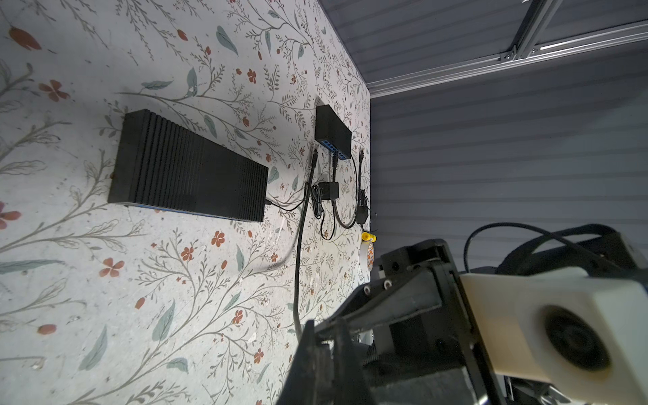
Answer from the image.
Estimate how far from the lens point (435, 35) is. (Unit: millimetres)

617 mm

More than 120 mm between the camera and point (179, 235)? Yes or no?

Yes

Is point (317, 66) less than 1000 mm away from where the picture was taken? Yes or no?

Yes

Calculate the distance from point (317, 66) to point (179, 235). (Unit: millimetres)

406 mm

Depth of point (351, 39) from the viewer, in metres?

0.637 m

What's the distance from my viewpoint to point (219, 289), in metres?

0.255 m

